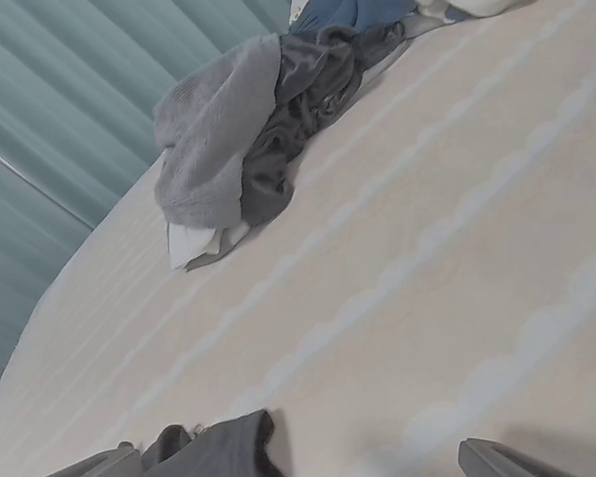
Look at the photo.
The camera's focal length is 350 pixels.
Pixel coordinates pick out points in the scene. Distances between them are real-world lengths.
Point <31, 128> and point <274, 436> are 1.706 m apart.
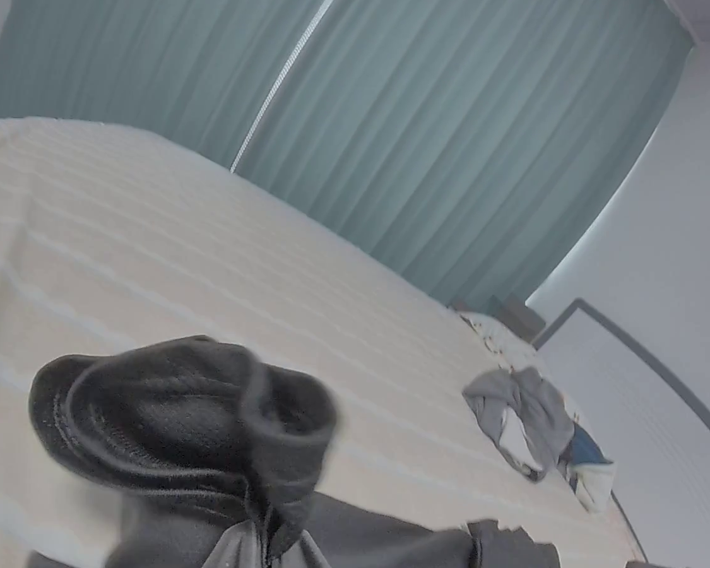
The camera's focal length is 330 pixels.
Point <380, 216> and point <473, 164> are 0.521 m apart.
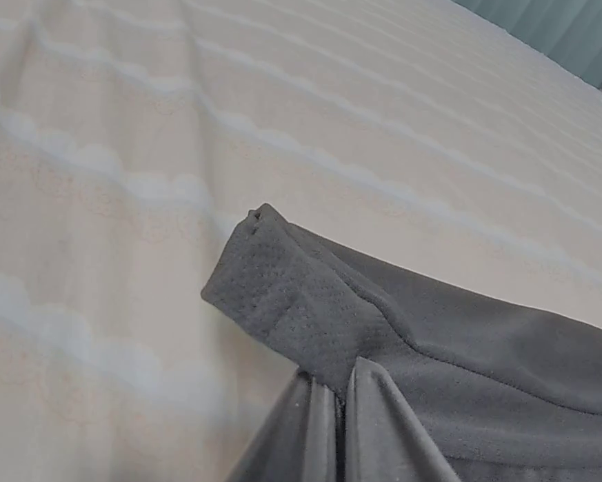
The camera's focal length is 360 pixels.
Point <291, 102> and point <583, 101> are 0.906 m apart.
